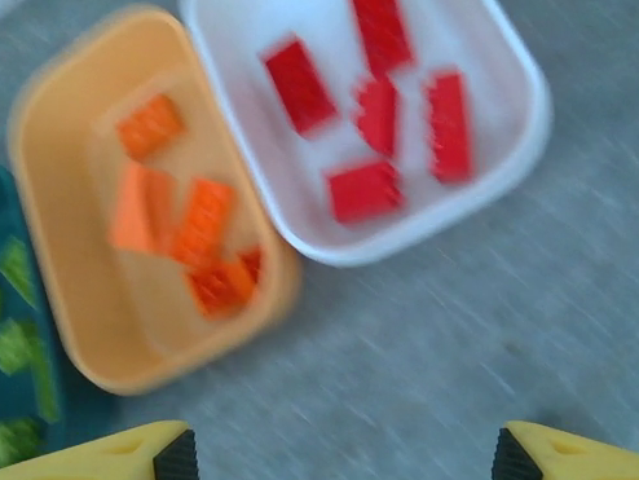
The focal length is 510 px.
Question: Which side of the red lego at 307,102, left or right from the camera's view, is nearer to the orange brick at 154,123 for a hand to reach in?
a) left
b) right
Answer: a

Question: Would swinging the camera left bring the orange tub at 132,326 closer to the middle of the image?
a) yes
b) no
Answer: a

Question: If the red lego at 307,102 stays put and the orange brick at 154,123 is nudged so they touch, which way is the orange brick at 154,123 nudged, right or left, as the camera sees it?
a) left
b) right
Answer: b

